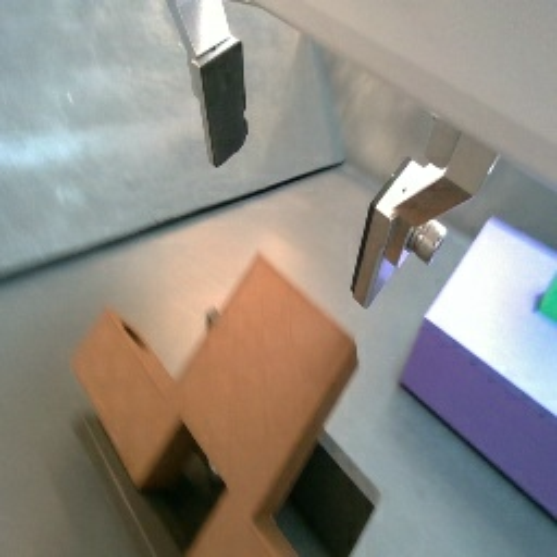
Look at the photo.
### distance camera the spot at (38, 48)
Around 29.5 centimeters

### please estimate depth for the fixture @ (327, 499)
Around 16.9 centimeters

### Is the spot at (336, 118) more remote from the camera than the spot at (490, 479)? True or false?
True

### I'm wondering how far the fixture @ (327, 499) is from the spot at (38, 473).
Around 15.1 centimeters

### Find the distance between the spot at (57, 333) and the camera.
Around 23.6 centimeters

